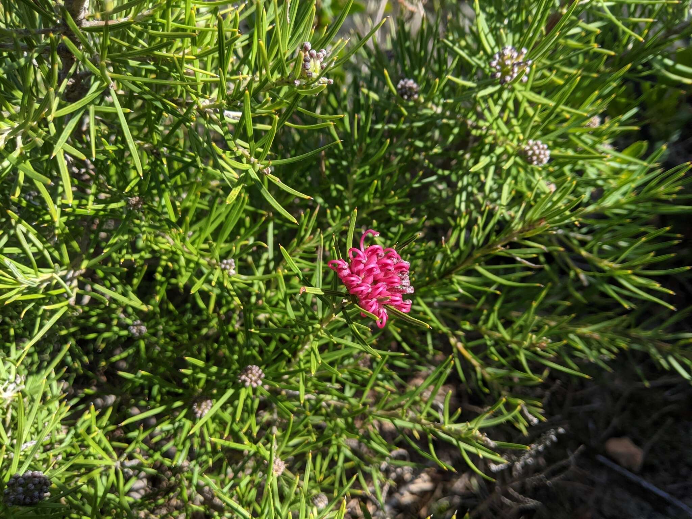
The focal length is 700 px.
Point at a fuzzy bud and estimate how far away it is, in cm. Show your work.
Pixel: (26, 489)
Opposite edges: (3, 496), (50, 481)
Span in the image = √((50 - 3)² + (496 - 481)²) = 49 px
True span ≈ 1.9 cm
Distance = focal length · true span / span in the image = 700 · 1.9 / 49 = 27.1 cm
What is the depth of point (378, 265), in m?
0.235
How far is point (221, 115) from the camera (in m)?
0.259
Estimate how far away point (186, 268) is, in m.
0.317
